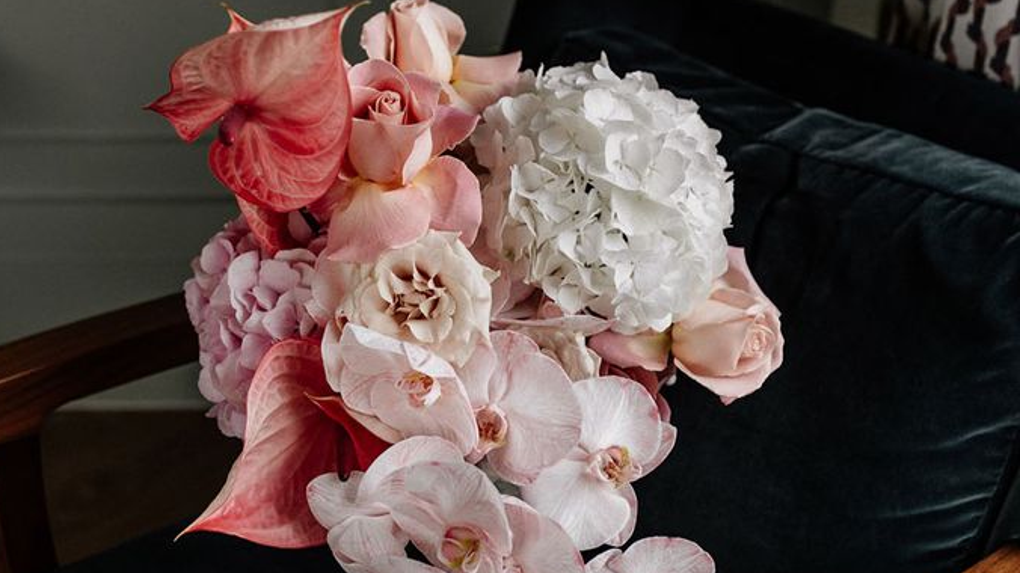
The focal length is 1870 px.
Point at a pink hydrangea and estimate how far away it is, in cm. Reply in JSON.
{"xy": [245, 314], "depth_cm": 122.4}
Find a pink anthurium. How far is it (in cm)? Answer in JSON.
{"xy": [267, 106], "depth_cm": 114.6}
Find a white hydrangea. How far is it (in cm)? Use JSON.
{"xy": [605, 195], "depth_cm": 120.8}
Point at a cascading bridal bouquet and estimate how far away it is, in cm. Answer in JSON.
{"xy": [471, 371], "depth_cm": 121.2}
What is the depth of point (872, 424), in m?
1.529
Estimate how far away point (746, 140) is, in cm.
163.3
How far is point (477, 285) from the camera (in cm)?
118.4
